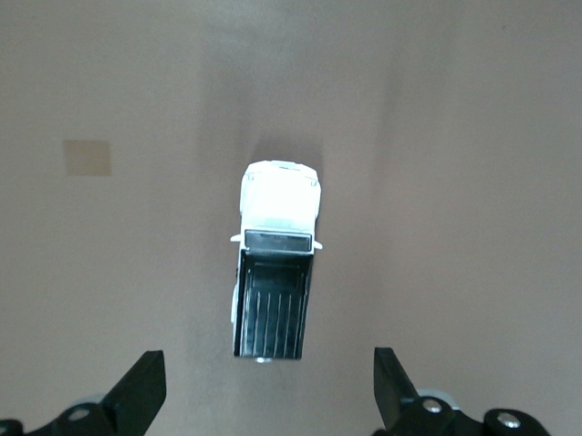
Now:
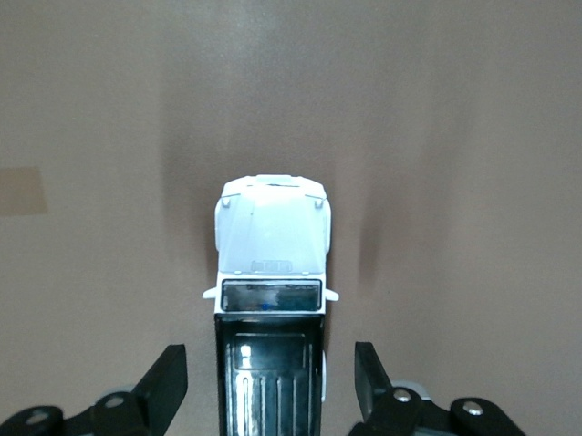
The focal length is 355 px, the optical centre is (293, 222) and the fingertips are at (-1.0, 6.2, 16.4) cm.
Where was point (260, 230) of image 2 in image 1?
[272, 198]
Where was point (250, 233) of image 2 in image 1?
[266, 200]
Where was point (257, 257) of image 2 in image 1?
[269, 216]
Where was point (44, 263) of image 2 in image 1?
[104, 214]
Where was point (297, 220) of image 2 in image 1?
[298, 193]
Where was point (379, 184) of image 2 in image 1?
[354, 174]
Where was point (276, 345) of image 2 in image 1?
[280, 272]
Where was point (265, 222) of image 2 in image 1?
[276, 192]
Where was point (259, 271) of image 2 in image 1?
[270, 225]
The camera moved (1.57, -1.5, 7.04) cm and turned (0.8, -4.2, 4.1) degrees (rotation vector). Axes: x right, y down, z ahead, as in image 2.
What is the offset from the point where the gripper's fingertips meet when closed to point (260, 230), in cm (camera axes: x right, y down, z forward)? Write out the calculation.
In image 1: (272, 198)
Lens distortion: small
Corrected for the turn = (272, 198) rotated by (-0.8, 4.2, -4.1) degrees = (297, 204)
Disparity in x = 297 - 260 = 37 px
Pixels from centre = 297 - 293 = 4 px
Depth = (focal length × move right - pixels from centre × move ahead) / disparity = (355 × 1.57 - 4 × 7.04) / 37 = (557.35 - 28.16) / 37 = 529.19 / 37 = 14.3 cm
Right of the camera = (x - centre x) × depth / focal length = (260 - 293) × 14.3 / 355 = -1.3 cm
Down from the camera = (y - centre y) × depth / focal length = (230 - 222) × 14.3 / 355 = 0.3 cm
From the fingertips = (right, down, depth) - fingertips = (-1.3, 0.3, 14.3) - (-1.0, 6.2, 16.4) = (-0.3, -5.9, -2.1) cm
If I closed now, would that point be between the fingertips? no
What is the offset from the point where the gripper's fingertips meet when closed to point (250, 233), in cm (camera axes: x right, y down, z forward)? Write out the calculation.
In image 1: (266, 200)
Lens distortion: small
Corrected for the turn = (266, 200) rotated by (-0.8, 4.2, -4.1) degrees = (291, 206)
Disparity in x = 291 - 250 = 41 px
Pixels from centre = 291 - 293 = -2 px
Depth = (focal length × move right - pixels from centre × move ahead) / disparity = (355 × 1.57 - (-2) × 7.04) / 41 = (557.35 - (-14.08)) / 41 = 571.43 / 41 = 13.9 cm
Right of the camera = (x - centre x) × depth / focal length = (250 - 293) × 13.9 / 355 = -1.7 cm
Down from the camera = (y - centre y) × depth / focal length = (233 - 222) × 13.9 / 355 = 0.4 cm
From the fingertips = (right, down, depth) - fingertips = (-1.7, 0.4, 13.9) - (-1.0, 6.2, 16.4) = (-0.7, -5.8, -2.5) cm
If I closed now, would that point be between the fingertips? no
